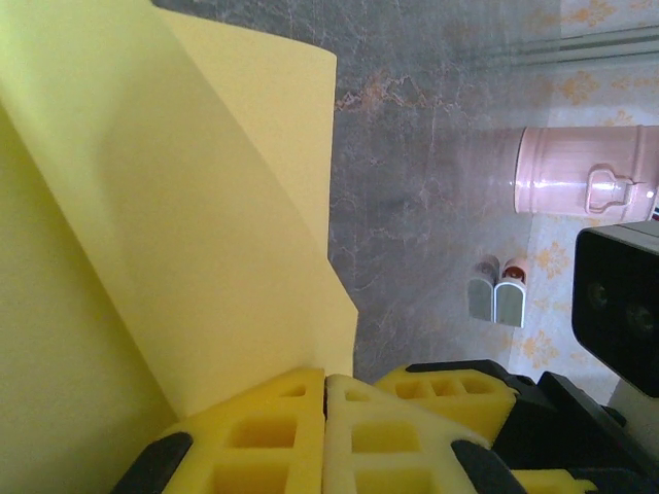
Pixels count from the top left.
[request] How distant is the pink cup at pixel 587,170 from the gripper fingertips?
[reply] Around 38.0 centimetres.
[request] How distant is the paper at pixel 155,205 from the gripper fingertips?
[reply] Around 5.8 centimetres.
